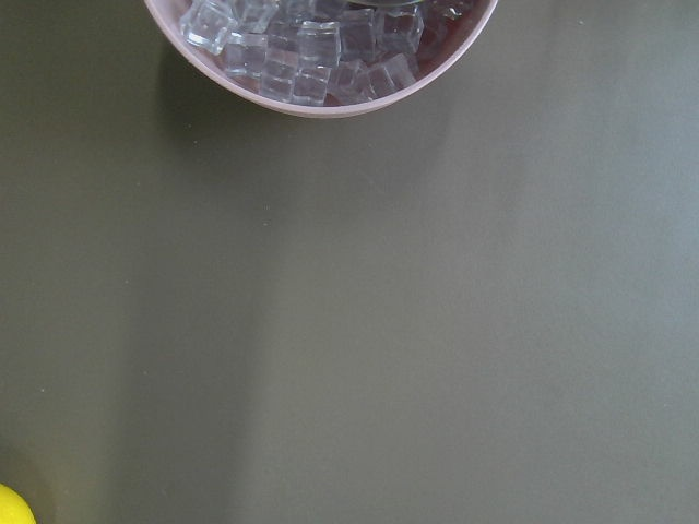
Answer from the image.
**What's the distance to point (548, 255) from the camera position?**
36.4 centimetres

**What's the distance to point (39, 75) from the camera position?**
34.8 centimetres

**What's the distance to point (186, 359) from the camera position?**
35.5 centimetres

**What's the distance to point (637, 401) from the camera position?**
36.9 centimetres

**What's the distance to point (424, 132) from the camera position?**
36.0 centimetres

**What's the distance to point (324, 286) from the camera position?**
35.8 centimetres

